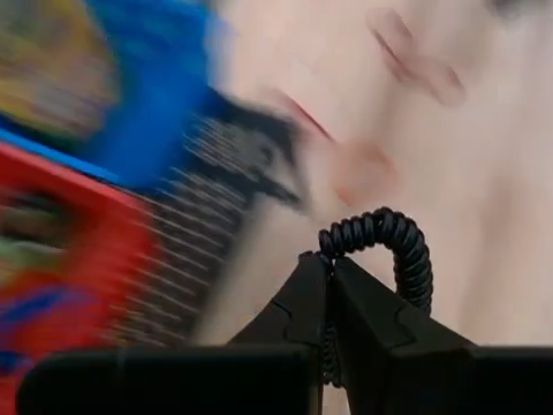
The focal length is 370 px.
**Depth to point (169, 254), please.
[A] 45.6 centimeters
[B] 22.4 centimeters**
[B] 22.4 centimeters

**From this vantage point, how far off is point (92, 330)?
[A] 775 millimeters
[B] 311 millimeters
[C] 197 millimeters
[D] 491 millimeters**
[C] 197 millimeters

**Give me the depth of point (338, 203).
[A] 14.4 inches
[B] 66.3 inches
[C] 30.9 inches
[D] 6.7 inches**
[A] 14.4 inches

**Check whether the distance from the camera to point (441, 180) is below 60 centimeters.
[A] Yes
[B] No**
[A] Yes

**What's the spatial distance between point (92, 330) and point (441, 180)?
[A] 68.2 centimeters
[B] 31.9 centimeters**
[B] 31.9 centimeters

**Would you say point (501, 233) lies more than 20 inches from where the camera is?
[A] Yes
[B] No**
[B] No

